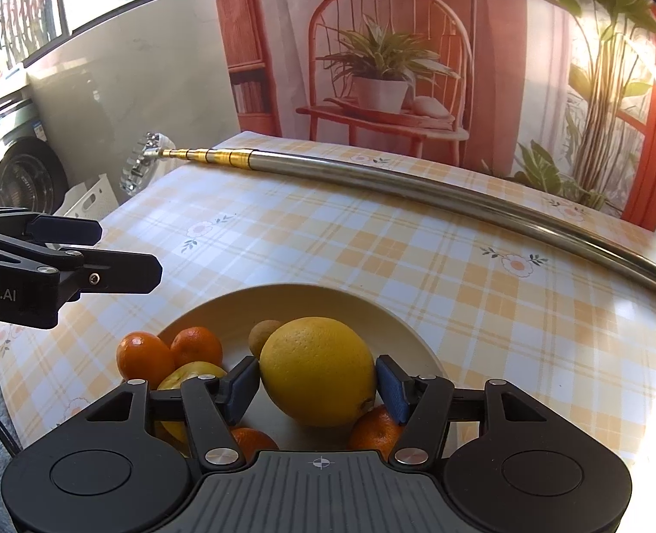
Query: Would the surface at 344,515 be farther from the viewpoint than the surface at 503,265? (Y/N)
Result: N.
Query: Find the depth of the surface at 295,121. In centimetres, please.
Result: That's 86.8 centimeters.
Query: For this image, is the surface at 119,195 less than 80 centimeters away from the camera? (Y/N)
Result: N.
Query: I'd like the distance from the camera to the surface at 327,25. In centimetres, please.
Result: 62.0 centimeters, roughly.
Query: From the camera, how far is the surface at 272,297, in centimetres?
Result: 21.5 centimeters from the camera.
